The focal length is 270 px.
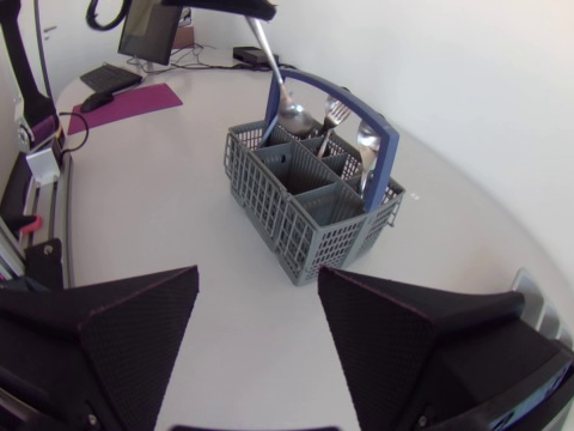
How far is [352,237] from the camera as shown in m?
0.311

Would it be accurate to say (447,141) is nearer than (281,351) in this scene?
No

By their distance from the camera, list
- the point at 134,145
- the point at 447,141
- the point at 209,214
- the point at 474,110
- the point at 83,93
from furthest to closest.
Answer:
the point at 83,93, the point at 447,141, the point at 474,110, the point at 134,145, the point at 209,214

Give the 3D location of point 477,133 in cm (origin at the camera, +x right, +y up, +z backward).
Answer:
(52.2, 21.0, -57.9)

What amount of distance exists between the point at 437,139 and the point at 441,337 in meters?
0.809

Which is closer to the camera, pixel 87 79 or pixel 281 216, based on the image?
pixel 281 216

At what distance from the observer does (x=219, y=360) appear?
0.846 feet

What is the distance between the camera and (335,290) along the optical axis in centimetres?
9.7

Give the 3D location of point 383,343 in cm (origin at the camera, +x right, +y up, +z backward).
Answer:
(2.7, -3.5, -6.6)

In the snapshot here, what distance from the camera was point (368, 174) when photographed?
351 mm

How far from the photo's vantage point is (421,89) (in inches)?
26.47

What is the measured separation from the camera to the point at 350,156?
0.385m

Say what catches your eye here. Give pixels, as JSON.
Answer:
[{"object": "spoon", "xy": [275, 72]}]

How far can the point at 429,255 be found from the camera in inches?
16.29

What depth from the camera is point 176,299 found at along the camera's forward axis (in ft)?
0.286

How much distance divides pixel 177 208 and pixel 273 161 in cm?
17.0

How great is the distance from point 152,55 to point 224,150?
70.7cm

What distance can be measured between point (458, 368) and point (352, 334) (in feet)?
0.158
